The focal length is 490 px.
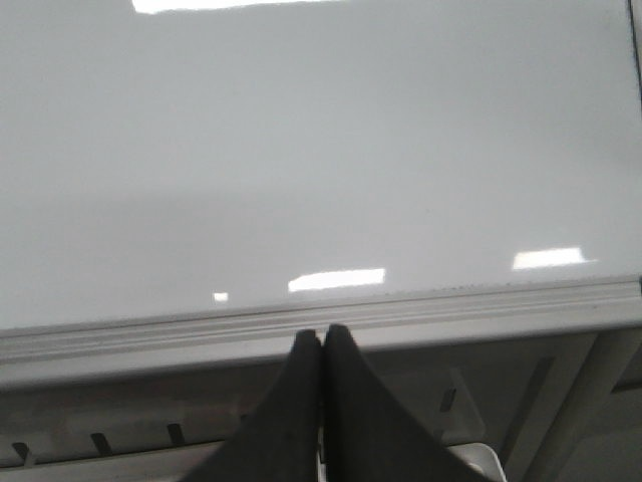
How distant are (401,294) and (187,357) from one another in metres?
0.089

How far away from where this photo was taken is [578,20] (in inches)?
8.69

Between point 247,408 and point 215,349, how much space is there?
77 millimetres

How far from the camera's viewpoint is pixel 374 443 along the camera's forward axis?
6.9cm

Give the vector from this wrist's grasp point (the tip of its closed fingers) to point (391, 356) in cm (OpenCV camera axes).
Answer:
(2.7, 2.1, 8.7)

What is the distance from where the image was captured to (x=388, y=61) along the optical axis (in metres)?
0.208

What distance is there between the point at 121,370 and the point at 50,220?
0.062m

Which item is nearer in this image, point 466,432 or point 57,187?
point 57,187

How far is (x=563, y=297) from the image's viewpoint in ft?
0.693

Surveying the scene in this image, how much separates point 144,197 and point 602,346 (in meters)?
0.235

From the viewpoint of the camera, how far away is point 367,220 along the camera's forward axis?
205 mm

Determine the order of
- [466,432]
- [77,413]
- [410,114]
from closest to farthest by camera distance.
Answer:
1. [410,114]
2. [77,413]
3. [466,432]

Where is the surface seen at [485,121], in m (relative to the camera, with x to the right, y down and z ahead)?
(0.069, -0.047, 0.213)

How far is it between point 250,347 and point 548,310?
0.409 ft

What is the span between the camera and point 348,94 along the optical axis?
0.674 feet

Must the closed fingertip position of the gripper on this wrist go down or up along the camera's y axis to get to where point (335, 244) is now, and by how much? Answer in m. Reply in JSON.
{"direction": "up", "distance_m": 0.026}

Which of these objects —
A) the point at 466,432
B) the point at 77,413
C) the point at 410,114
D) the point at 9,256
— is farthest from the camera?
the point at 466,432

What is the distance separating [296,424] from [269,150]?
0.140 meters

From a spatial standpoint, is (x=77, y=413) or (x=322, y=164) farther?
(x=77, y=413)

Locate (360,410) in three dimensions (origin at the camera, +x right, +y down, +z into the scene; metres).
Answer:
(0.006, 0.029, 0.079)

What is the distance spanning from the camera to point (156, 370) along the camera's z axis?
7.40 inches

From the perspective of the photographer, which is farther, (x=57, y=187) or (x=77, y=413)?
(x=77, y=413)

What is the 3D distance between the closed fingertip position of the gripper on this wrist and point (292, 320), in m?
0.080

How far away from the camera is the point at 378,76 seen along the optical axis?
0.681 ft

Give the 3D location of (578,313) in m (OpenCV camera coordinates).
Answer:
(0.107, 0.035, 0.209)

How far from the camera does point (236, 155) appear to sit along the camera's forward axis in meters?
0.197

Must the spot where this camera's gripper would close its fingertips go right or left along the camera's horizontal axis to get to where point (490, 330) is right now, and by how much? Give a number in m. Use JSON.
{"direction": "right", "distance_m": 0.067}
